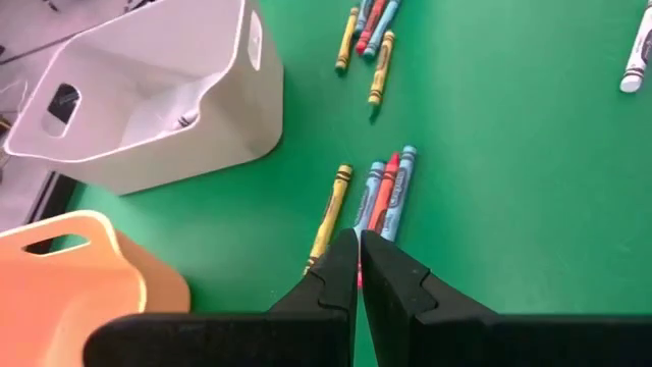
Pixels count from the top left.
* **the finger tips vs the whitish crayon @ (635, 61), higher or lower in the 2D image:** Lower.
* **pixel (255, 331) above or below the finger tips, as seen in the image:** Below.
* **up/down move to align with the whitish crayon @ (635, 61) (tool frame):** 59 mm up.
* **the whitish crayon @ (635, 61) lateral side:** Right.
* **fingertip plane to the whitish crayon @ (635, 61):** 113 mm.
